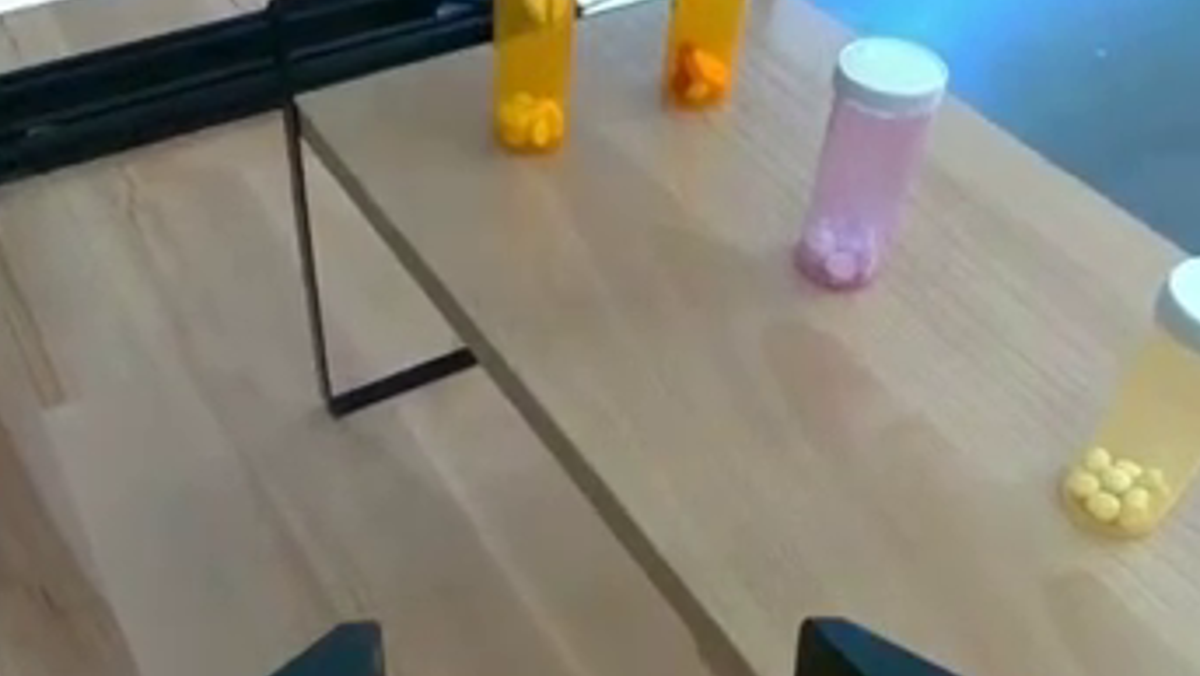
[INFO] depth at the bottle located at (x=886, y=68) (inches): 10.7
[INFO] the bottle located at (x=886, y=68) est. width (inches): 0.9
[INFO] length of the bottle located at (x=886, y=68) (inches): 2.5
